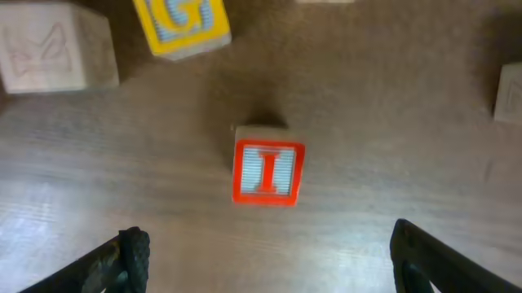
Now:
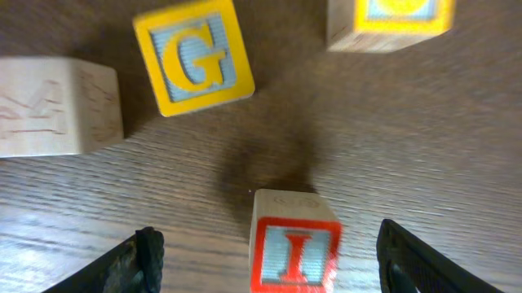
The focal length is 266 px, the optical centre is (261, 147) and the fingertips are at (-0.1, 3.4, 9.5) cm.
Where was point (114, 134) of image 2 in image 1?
[111, 77]
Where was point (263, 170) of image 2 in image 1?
[242, 110]
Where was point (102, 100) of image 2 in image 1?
[99, 44]
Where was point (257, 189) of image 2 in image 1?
[237, 126]
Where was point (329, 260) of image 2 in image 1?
[296, 174]
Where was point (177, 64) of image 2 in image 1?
[163, 8]
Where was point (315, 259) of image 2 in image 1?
[284, 173]
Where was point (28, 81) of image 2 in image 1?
[38, 24]
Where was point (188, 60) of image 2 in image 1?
[173, 5]
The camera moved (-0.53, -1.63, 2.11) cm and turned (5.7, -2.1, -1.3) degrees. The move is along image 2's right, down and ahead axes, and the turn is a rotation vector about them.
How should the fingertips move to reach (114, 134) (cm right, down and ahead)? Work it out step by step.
In image 1: (111, 77)
Lens distortion: small
Without the rotation = (111, 77) rotated by (-5.7, 2.1, 1.3) degrees = (128, 103)
Parallax in y = 103 − 134 = -31 px
Pixels from centre = 103 − 147 = -44 px
Depth = (focal length × move down − pixels from centre × move ahead) ÷ parallax = (266 × (-1.63) − (-44) × 2.11) ÷ (-31) = (-433.58 − (-92.84)) ÷ (-31) = -340.74 ÷ (-31) = 11.0 cm
Right of the camera = (x − centre x) × depth ÷ focal length = (114 − 261) × 11.0 ÷ 266 = -6.1 cm
Down from the camera = (y − centre y) × depth ÷ focal length = (134 − 147) × 11.0 ÷ 266 = -0.5 cm
Offset = (right, down, depth) − fingertips = (-6.1, -0.5, 11.0) − (-0.1, 3.4, 9.5) = (-6.0, -3.9, 1.5) cm
Between the fingers? no
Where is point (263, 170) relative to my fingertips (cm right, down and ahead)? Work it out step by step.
In image 1: (242, 110)
Lens distortion: small
Without the rotation = (242, 110) rotated by (-5.7, 2.1, 1.3) degrees = (252, 136)
Parallax in y = 136 − 170 = -34 px
Pixels from centre = 136 − 147 = -11 px
Depth = (focal length × move down − pixels from centre × move ahead) ÷ parallax = (266 × (-1.63) − (-11) × 2.11) ÷ (-34) = (-433.58 − (-23.21)) ÷ (-34) = -410.37 ÷ (-34) = 12.1 cm
Right of the camera = (x − centre x) × depth ÷ focal length = (263 − 261) × 12.1 ÷ 266 = 0.1 cm
Down from the camera = (y − centre y) × depth ÷ focal length = (170 − 147) × 12.1 ÷ 266 = 1.0 cm
Offset = (right, down, depth) − fingertips = (0.1, 1.0, 12.1) − (-0.1, 3.4, 9.5) = (0.2, -2.4, 2.6) cm
Between the fingers? no
